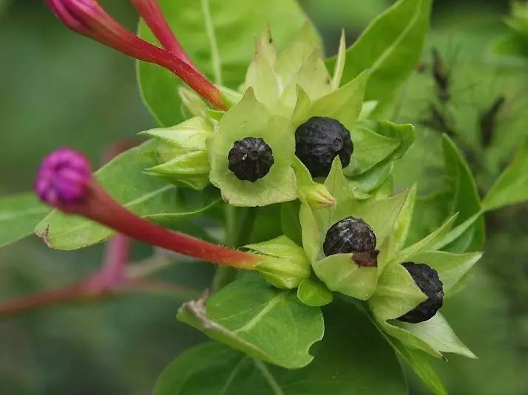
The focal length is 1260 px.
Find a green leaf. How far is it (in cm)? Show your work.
Location: (131, 198)
Edge pixels: (36, 232), (212, 187)
Apparent size = √((212 - 36)² + (232 - 187)²) = 182 px
Real size ≈ 2.6 cm
Depth = focal length · real size / apparent size = 1260 · 2.6 / 182 = 18.0 cm
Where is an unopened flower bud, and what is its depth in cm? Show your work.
Location: (109, 213)
Edge pixels: (40, 170), (253, 268)
Apparent size = √((253 - 40)² + (268 - 170)²) = 234 px
Real size ≈ 2.8 cm
Depth = focal length · real size / apparent size = 1260 · 2.8 / 234 = 15.1 cm
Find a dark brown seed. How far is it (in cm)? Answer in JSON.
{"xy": [250, 159], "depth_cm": 16.9}
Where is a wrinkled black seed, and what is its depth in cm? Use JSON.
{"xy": [428, 289], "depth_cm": 17.1}
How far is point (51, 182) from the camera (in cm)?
14.6
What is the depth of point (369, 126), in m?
0.183
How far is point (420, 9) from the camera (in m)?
0.196
